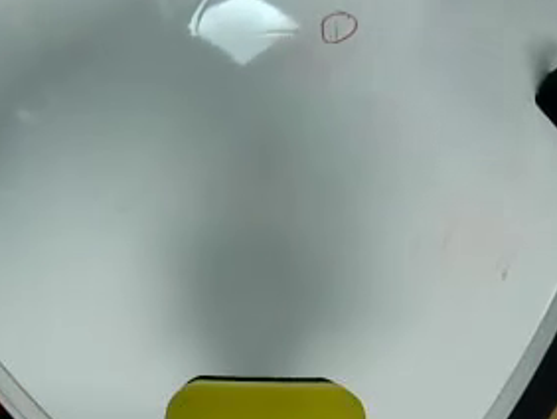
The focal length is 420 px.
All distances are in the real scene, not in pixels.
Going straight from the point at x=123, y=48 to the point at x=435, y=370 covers 0.309 meters.
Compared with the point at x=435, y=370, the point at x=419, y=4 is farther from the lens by 0.113 meters.
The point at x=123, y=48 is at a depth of 0.282 meters.
